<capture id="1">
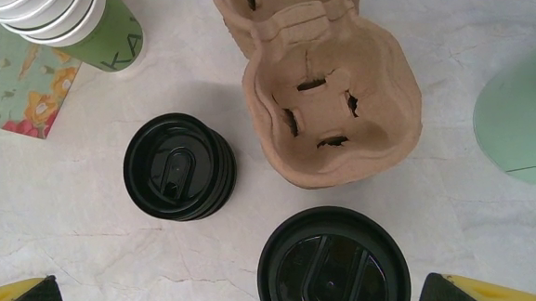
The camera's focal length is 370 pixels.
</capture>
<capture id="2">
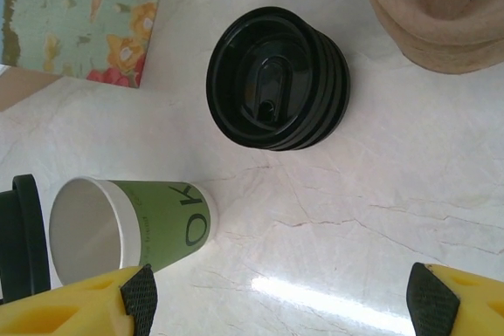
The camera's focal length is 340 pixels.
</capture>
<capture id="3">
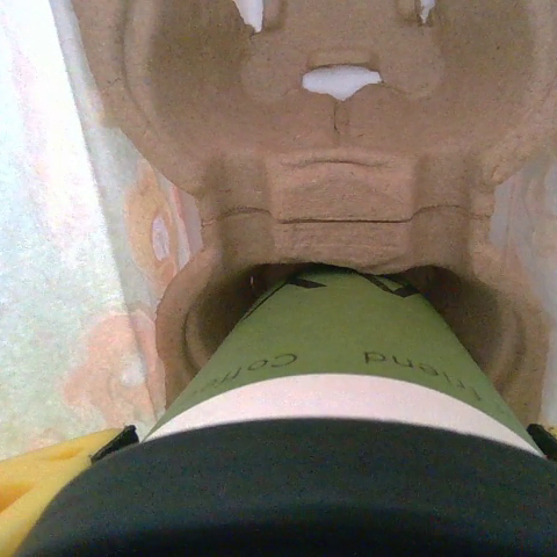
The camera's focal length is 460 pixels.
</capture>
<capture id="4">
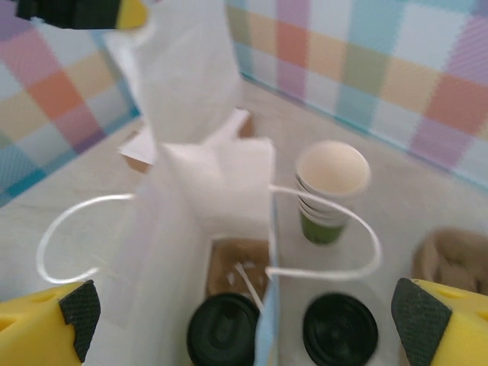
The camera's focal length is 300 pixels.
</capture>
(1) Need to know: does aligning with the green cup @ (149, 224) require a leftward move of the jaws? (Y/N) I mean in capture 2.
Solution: Y.
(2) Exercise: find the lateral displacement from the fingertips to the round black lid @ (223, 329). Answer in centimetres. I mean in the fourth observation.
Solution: Left: 2.0 centimeters.
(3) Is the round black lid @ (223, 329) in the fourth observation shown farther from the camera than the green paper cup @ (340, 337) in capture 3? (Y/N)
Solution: Y.
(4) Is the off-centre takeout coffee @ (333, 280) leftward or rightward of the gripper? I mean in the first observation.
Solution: Right.
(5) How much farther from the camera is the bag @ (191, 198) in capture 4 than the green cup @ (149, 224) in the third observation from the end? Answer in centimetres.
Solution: 13.0 centimeters.
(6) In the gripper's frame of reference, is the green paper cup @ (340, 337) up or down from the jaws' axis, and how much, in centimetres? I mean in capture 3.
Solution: Up: 2.3 centimeters.
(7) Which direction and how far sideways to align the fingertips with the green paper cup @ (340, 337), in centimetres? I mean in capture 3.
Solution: Right: 0.2 centimeters.
